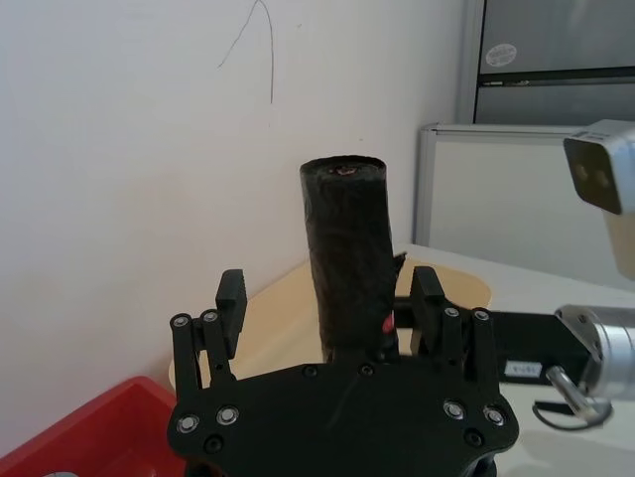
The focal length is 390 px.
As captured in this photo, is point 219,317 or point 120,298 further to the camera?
point 120,298

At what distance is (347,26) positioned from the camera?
1.699 feet

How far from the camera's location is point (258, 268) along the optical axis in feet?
1.663

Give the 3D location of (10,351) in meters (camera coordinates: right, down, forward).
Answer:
(-0.239, 0.092, 0.300)

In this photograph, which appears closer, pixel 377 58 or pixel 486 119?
pixel 377 58

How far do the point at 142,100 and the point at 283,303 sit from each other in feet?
1.107

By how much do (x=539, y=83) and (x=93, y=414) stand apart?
109.7cm

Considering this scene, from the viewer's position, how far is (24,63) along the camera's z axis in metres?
0.247

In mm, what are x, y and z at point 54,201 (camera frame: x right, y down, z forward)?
(-196, -23, 286)

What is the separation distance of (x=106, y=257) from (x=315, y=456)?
0.296 m

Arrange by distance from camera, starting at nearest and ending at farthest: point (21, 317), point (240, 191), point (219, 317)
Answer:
point (219, 317)
point (21, 317)
point (240, 191)

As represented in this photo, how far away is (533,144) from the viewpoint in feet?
2.426

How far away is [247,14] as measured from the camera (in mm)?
372

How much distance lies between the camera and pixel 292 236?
54.6 centimetres

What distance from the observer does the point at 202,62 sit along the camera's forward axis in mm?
348

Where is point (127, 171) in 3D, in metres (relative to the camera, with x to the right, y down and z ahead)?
(-0.160, -0.051, 0.324)

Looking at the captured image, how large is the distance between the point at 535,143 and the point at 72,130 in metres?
0.751

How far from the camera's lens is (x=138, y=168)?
1.089 feet

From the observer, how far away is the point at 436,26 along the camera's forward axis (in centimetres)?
76.6

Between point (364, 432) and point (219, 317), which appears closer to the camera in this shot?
point (364, 432)

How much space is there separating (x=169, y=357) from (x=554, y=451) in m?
0.411

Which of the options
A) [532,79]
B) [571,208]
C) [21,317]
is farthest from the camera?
[532,79]

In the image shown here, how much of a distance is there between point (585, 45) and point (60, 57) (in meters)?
1.052
